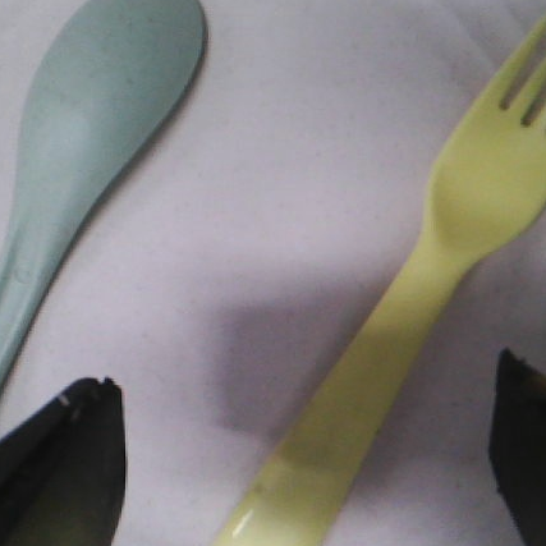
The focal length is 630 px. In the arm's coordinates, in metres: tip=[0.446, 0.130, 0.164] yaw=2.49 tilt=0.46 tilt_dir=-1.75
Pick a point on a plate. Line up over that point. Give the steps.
Plate: pixel (214, 288)
Going straight down, the gripper lands at: (335, 390)
Offset right in the picture ~ -0.031 m
Offset up in the picture ~ 0.024 m
Picture right, in the arm's axes = (cos(yaw), sin(yaw)) = (cos(2.49), sin(2.49)) = (-0.795, 0.606)
Picture up, in the arm's axes = (-sin(yaw), cos(yaw)) = (-0.606, -0.795)
Move = offset right * picture right + offset up * picture up = -0.031 * (-0.795, 0.606) + 0.024 * (-0.606, -0.795) = (0.010, -0.038) m
New position = tip + move = (0.446, 0.130) + (0.010, -0.038) = (0.456, 0.092) m
Length of the move = sqrt(0.010**2 + (-0.038)**2) = 0.039 m
Lined up already (within 0.02 m)? 0.039 >= 0.02, so no
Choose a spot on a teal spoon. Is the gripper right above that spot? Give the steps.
Teal spoon: pixel (120, 64)
Going straight down, the gripper lands at: (335, 390)
Offset right in the picture ~ -0.046 m
Offset up in the picture ~ 0.077 m
Picture right, in the arm's axes = (cos(yaw), sin(yaw)) = (cos(2.49), sin(2.49)) = (-0.795, 0.606)
Picture up, in the arm's axes = (-sin(yaw), cos(yaw)) = (-0.606, -0.795)
Move = offset right * picture right + offset up * picture up = -0.046 * (-0.795, 0.606) + 0.077 * (-0.606, -0.795) = (-0.010, -0.089) m
New position = tip + move = (0.446, 0.130) + (-0.010, -0.089) = (0.436, 0.041) m
Length of the move = sqrt((-0.010)**2 + (-0.089)**2) = 0.090 m
Lined up (within 0.02 m)? 0.090 >= 0.02, so no
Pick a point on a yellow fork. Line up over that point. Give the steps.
Yellow fork: pixel (501, 165)
Going straight down, the gripper lands at: (335, 390)
Offset right in the picture ~ 0.039 m
Offset up in the picture ~ 0.050 m
Picture right, in the arm's axes = (cos(yaw), sin(yaw)) = (cos(2.49), sin(2.49)) = (-0.795, 0.606)
Picture up, in the arm's axes = (-sin(yaw), cos(yaw)) = (-0.606, -0.795)
Move = offset right * picture right + offset up * picture up = 0.039 * (-0.795, 0.606) + 0.050 * (-0.606, -0.795) = (-0.061, -0.016) m
New position = tip + move = (0.446, 0.130) + (-0.061, -0.016) = (0.385, 0.114) m
Length of the move = sqrt((-0.061)**2 + (-0.016)**2) = 0.063 m
Lined up already (within 0.02 m)? 0.063 >= 0.02, so no
